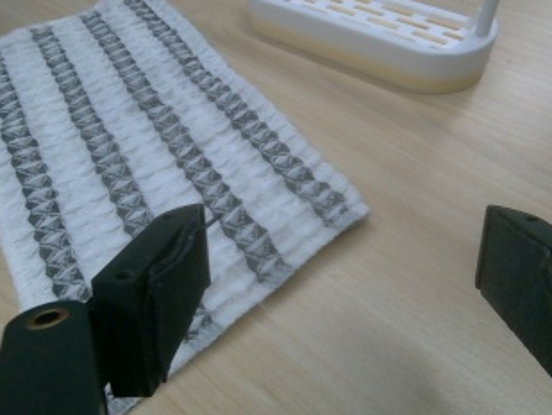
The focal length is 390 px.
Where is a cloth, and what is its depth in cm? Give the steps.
Pixel: (129, 133)
Endpoints: (8, 260), (234, 74)
Apparent size = √((234 − 8)² + (260 − 74)²) = 293 px
Real size ≈ 15.3 cm
Distance = focal length × real size / apparent size = 390 × 15.3 / 293 = 20.4 cm
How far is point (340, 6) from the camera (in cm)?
26.1
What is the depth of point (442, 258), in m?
0.16
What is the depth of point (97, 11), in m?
0.30
